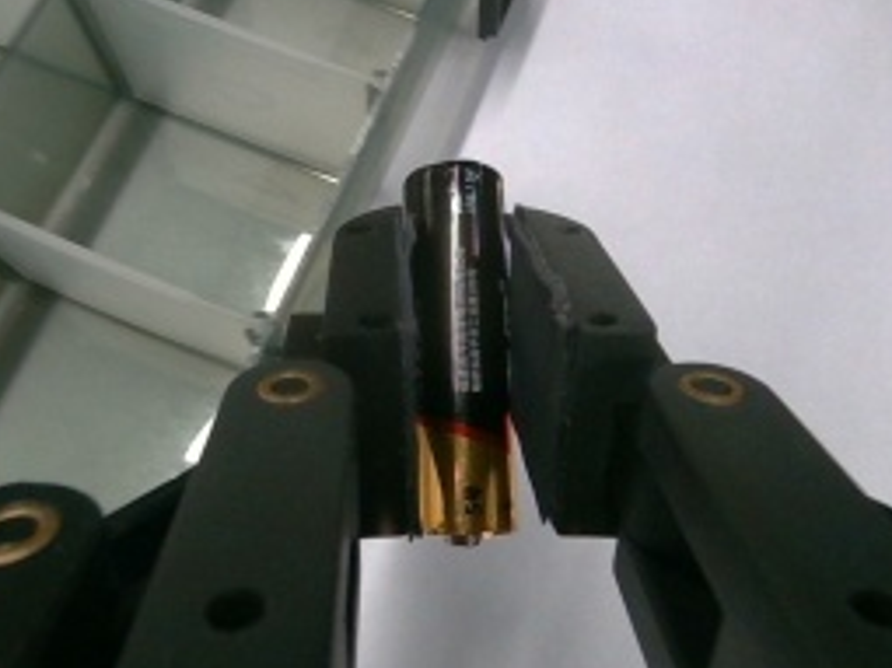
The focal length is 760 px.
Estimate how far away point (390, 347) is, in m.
0.078
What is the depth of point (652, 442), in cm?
7.4
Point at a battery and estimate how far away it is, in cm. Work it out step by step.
Pixel: (452, 190)
Endpoints: (452, 162), (469, 543)
Apparent size = sqrt((469 - 452)^2 + (543 - 162)^2) = 381 px
Real size: about 4.6 cm
Depth = focal length * real size / apparent size = 760 * 4.6 / 381 = 9.2 cm
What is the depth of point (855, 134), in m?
0.186
